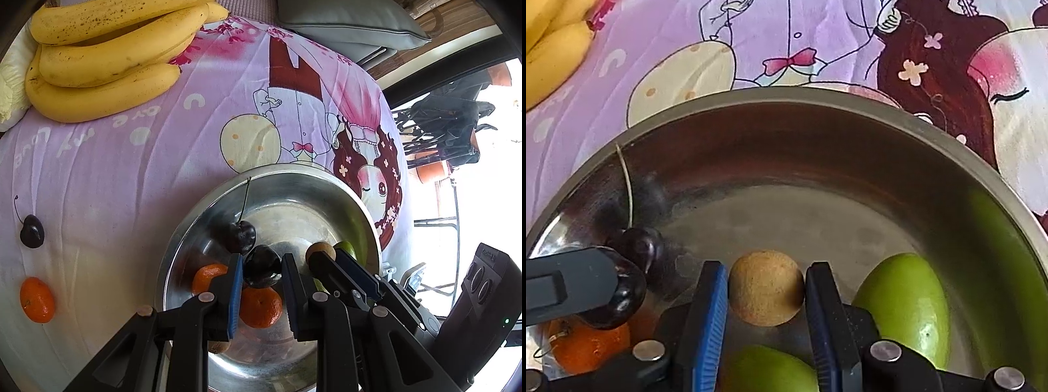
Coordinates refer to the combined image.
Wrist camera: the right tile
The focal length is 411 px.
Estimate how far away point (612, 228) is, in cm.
18.0
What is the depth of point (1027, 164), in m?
0.14
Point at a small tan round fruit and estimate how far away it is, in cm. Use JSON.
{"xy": [765, 289], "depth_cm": 11.7}
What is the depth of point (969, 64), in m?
0.17
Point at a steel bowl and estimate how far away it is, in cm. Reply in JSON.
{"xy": [987, 223], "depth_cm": 12.2}
